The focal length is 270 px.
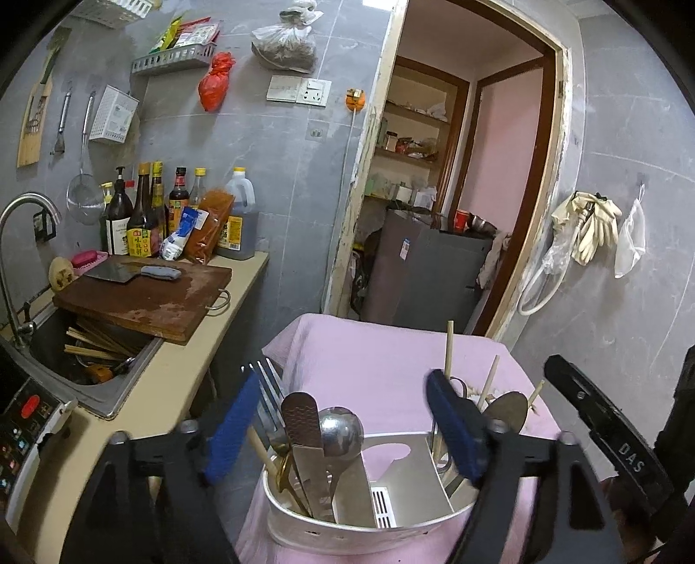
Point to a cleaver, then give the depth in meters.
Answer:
(130, 273), 0.440 meters

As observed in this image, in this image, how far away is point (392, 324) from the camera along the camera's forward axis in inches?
54.66

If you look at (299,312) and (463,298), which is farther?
(463,298)

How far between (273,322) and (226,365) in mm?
292

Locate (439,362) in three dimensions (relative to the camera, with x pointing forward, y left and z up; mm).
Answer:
(479, -183, -114)

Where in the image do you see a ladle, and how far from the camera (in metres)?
(341, 430), 0.166 metres

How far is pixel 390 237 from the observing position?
148.4cm

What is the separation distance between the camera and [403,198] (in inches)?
74.74

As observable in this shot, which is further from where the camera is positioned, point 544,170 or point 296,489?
point 544,170

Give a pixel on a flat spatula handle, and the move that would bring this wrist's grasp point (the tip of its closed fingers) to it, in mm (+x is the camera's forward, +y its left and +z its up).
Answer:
[304,425], offset (13, 22, -37)

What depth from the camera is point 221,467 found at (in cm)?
6.5

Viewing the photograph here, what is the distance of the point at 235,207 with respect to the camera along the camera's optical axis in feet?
2.072

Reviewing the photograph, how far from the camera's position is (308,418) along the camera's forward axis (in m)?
0.145

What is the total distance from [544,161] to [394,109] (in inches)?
54.33

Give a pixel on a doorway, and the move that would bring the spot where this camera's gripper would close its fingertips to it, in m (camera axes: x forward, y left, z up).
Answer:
[456,174], offset (1.607, -0.864, 1.011)

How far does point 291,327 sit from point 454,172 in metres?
1.885

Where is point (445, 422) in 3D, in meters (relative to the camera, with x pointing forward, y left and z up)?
(0.089, -0.038, -0.045)

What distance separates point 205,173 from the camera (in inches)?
25.46

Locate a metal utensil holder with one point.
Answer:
(369,527)

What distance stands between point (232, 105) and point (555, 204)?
115.9 centimetres

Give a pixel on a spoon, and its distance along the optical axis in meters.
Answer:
(508, 410), 0.166 meters

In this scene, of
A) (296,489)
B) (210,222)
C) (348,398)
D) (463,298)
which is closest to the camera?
(296,489)

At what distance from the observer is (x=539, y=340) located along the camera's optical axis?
34.14 inches
